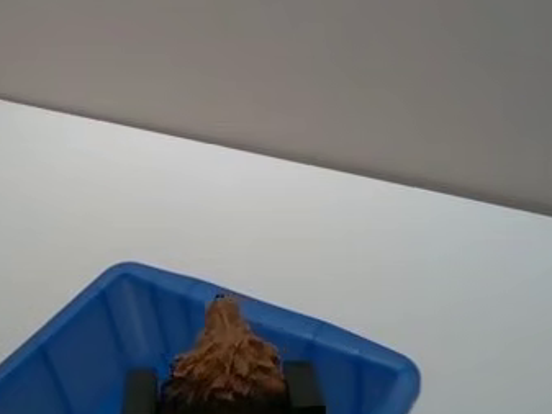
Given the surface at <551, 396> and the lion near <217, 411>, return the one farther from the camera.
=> surface at <551, 396>
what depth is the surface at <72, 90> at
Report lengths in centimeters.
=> 68.0
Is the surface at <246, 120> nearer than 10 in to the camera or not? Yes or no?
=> no
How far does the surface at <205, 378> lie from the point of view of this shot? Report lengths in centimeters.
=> 14.9
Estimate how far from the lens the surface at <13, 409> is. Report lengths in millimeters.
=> 298
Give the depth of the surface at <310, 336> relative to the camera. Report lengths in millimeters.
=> 300
